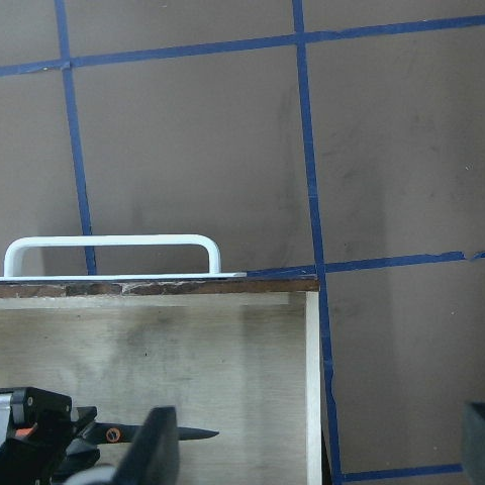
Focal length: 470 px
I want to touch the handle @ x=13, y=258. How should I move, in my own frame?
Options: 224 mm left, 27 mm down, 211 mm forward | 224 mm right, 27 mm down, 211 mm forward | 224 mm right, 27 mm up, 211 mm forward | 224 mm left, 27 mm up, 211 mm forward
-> 224 mm left, 27 mm up, 211 mm forward
